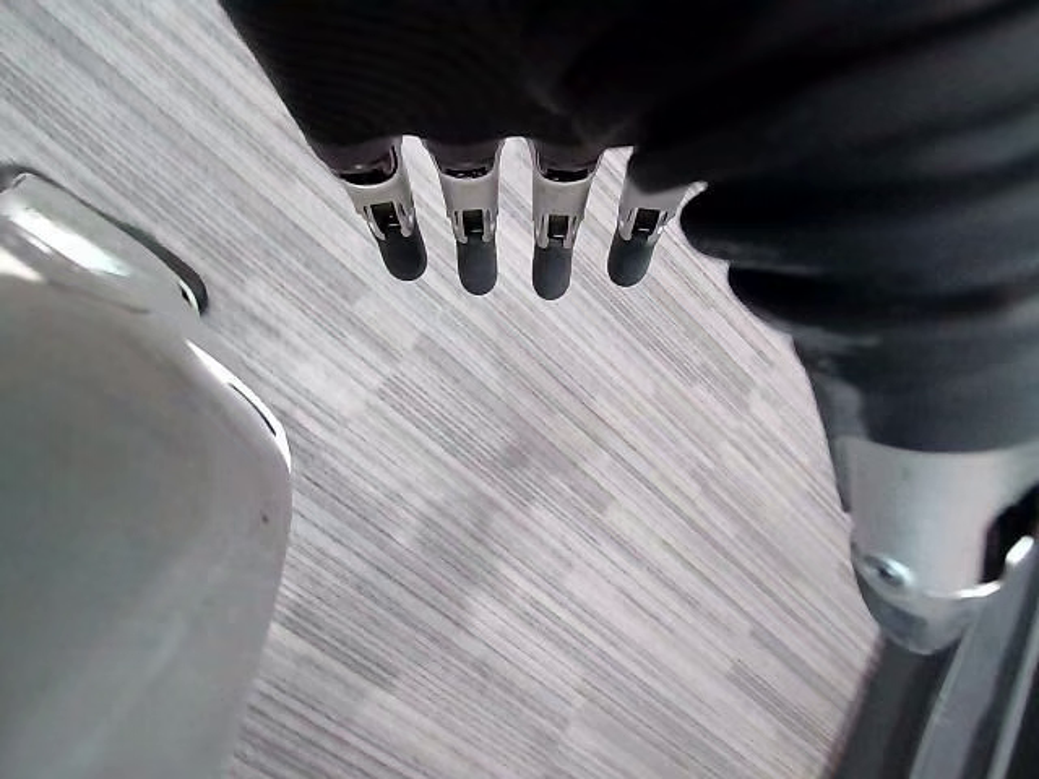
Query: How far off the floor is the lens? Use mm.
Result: roughly 597mm
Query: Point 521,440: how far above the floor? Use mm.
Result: roughly 0mm
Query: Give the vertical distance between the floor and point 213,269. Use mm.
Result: roughly 0mm
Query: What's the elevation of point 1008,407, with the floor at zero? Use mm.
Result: roughly 554mm
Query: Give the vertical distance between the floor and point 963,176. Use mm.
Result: roughly 567mm
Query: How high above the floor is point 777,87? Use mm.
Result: roughly 560mm
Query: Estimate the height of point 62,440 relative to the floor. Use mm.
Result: roughly 377mm
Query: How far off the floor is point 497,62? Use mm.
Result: roughly 535mm
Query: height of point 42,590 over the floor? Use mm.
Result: roughly 399mm
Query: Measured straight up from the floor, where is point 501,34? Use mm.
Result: roughly 540mm
